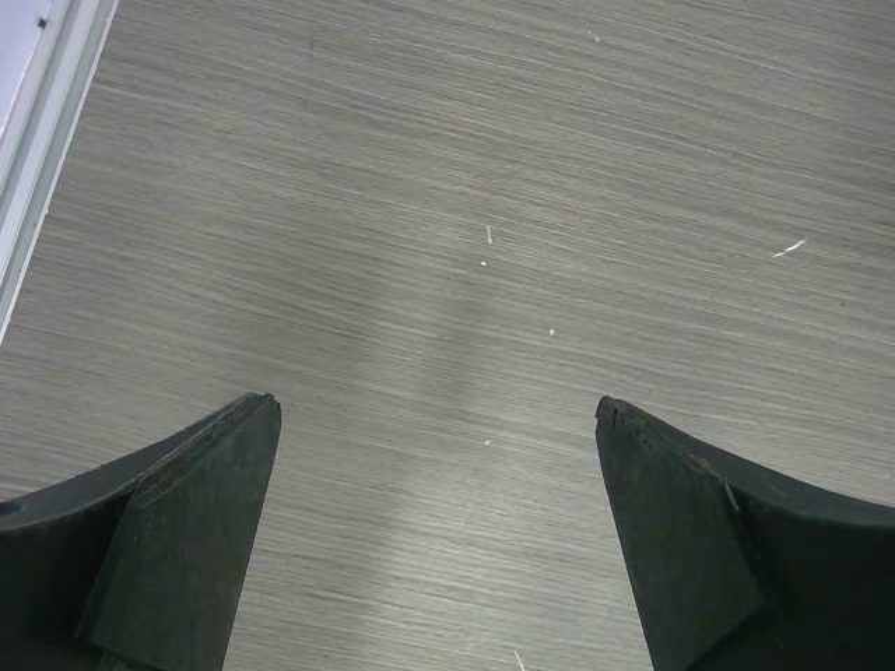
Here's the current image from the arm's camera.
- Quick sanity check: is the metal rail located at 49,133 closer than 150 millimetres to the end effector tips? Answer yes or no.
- No.
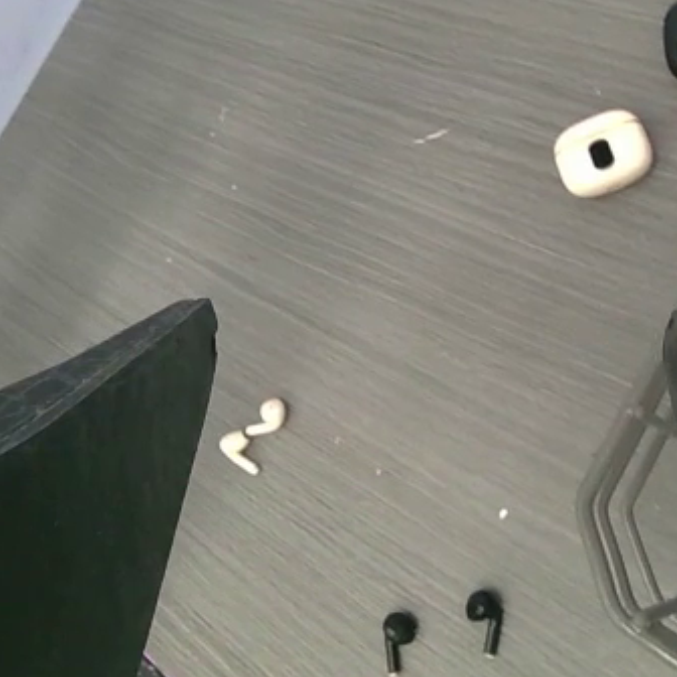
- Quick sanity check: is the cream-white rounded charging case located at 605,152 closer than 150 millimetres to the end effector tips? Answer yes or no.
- No.
